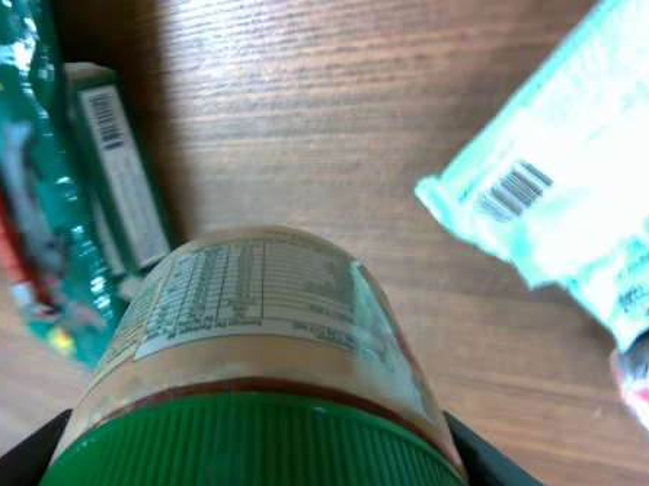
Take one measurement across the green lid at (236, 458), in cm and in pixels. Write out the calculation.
Physical size ≈ 5.2 cm
Opposite edges: (60, 458), (443, 458)
Size in pixels = 443 − 60 = 383 px
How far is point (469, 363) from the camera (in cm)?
19.7
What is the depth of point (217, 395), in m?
0.060
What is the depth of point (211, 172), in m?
0.215
